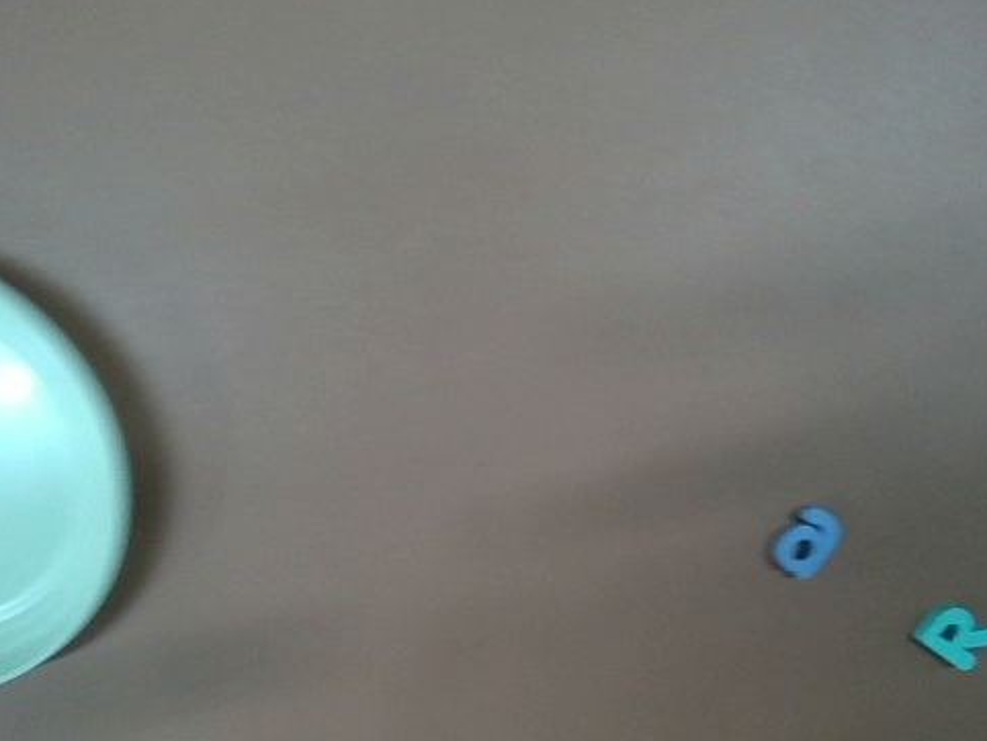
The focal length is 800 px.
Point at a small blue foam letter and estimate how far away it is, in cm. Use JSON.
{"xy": [801, 549], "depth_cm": 39.1}
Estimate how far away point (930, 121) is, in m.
0.35
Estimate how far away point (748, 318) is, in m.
0.36
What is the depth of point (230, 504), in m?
0.37
